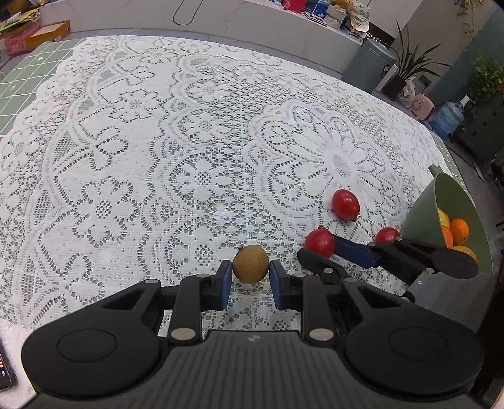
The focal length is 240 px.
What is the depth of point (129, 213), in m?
0.181
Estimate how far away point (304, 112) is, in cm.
32.6
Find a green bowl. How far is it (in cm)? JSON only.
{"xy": [454, 204], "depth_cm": 27.0}
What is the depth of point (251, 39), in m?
1.265
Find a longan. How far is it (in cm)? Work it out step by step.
Pixel: (251, 263)
Endpoints: (250, 245), (250, 284)
Size in the image = 284 - 245 = 39 px
Real size ~ 2.6 cm
Distance = focal length * real size / size in the image = 240 * 2.6 / 39 = 16.0 cm
